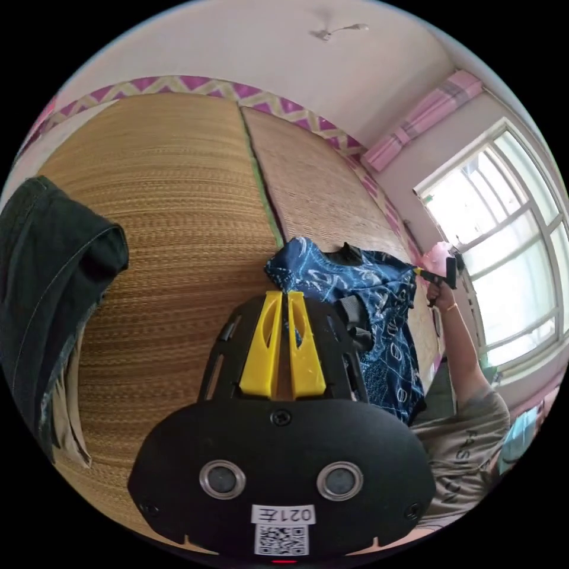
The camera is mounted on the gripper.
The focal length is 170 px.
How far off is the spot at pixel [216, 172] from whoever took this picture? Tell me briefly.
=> Roughly 47.9cm.
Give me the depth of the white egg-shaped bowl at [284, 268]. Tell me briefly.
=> I can't spot any white egg-shaped bowl.
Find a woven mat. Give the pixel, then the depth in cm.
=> [171, 195], 36.4cm
